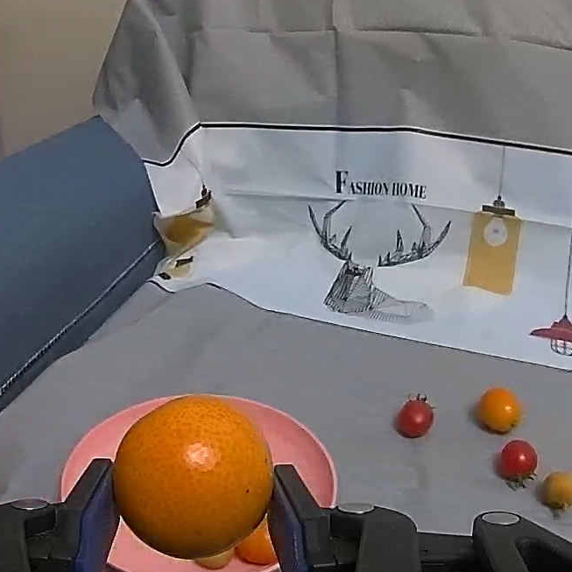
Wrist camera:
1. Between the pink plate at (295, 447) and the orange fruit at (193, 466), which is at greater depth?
Looks like the pink plate.
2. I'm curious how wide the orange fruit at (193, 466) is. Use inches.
About 1.3 in across.
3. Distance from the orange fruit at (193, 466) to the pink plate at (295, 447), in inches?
That's roughly 15.7 in.
